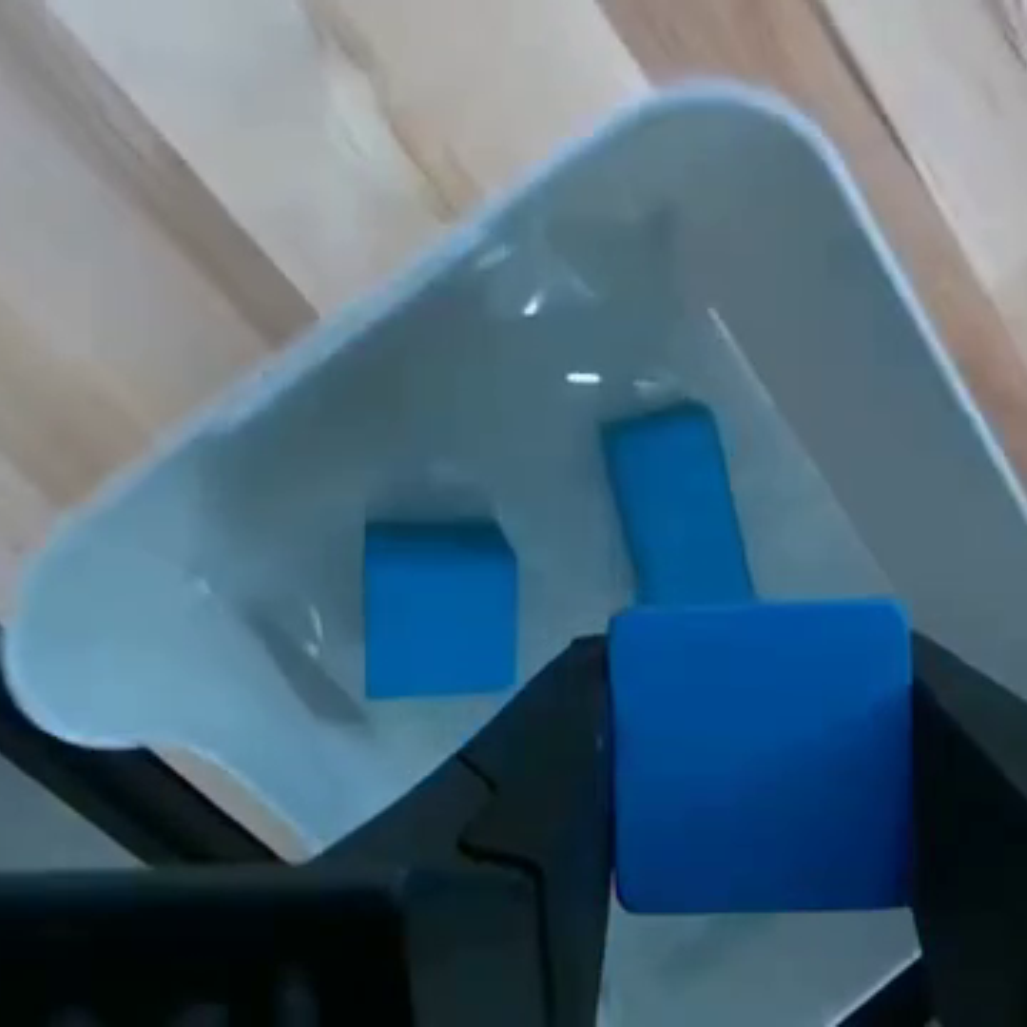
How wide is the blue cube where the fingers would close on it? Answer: About 3.0 cm
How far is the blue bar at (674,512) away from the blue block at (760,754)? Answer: About 12.4 cm
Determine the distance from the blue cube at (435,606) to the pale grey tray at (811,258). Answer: About 9.7 cm
